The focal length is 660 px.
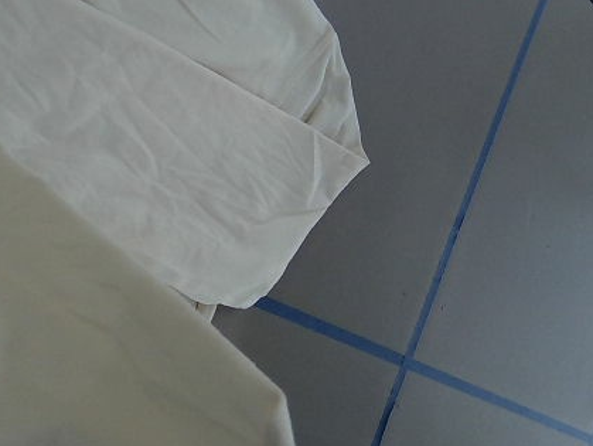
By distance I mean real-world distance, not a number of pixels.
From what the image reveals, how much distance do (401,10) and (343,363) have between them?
0.277 meters

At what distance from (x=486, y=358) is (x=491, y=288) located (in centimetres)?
7.1

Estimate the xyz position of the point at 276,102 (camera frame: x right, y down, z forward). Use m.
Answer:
(-0.014, -0.081, 0.446)

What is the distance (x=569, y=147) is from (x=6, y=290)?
62.0cm

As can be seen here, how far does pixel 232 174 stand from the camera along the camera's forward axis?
0.425 meters

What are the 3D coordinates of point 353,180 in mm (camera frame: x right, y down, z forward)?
(43, -32, 508)

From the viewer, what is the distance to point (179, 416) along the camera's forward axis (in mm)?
191

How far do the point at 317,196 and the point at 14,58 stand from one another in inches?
8.87

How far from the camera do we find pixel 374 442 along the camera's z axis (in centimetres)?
56.9

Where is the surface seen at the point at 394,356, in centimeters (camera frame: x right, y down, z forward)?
(8.2, 11.3, 56.9)

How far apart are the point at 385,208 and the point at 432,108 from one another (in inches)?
3.71

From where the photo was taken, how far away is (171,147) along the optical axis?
0.396 metres

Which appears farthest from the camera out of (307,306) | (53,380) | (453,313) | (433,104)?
(453,313)

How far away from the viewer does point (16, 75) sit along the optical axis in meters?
0.329

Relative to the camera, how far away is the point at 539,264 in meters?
0.701

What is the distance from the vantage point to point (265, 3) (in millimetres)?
431

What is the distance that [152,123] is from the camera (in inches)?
15.19

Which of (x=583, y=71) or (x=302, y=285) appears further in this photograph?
(x=583, y=71)

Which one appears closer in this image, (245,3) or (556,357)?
(245,3)

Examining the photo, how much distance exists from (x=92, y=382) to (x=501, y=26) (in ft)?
1.693

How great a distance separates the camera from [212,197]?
0.416m

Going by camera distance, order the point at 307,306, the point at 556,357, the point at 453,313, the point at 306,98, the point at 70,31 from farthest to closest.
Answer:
the point at 556,357 → the point at 453,313 → the point at 307,306 → the point at 306,98 → the point at 70,31

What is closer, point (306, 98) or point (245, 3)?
point (245, 3)
